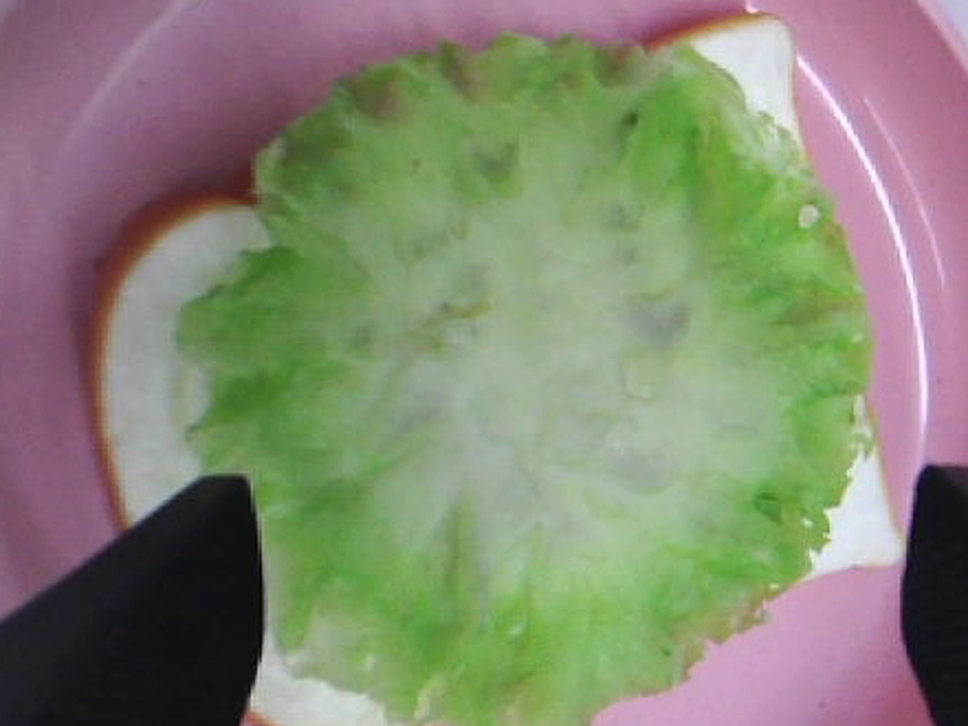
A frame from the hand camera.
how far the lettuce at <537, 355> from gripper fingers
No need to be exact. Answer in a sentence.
The distance from the fingertips to the lettuce at <537, 355> is 2 inches.
